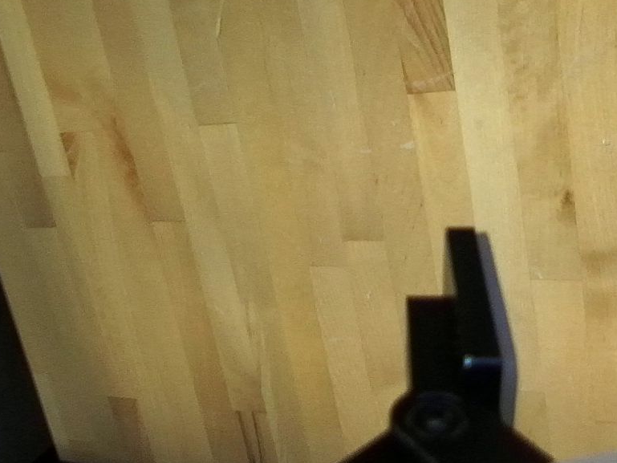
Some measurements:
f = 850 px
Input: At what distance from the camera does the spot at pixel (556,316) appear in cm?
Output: 45.8 cm
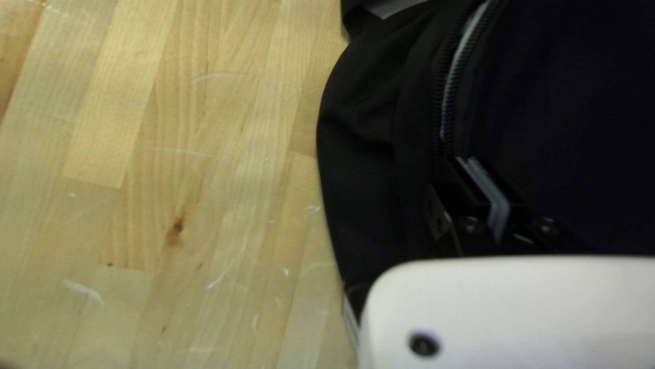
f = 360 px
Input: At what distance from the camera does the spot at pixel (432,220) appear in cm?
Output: 14.3 cm
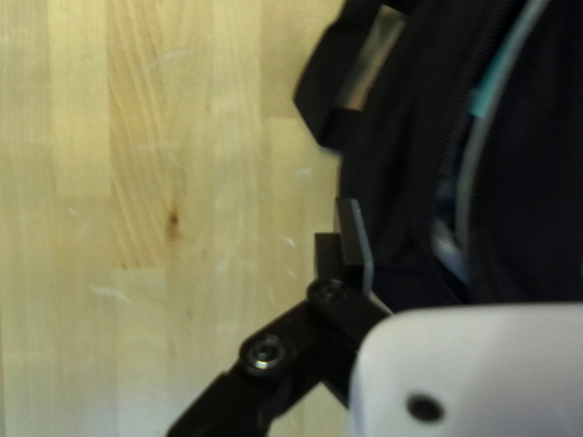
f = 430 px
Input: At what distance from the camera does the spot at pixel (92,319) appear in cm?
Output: 24.7 cm
